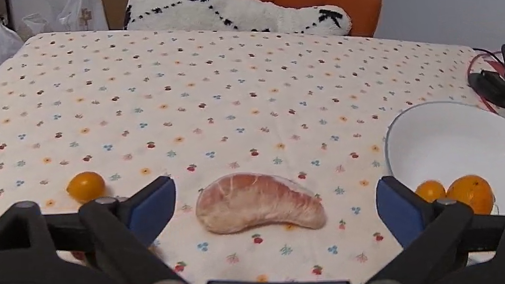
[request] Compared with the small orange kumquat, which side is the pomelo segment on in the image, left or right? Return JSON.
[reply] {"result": "right"}
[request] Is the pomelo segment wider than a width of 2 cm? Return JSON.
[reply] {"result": true}
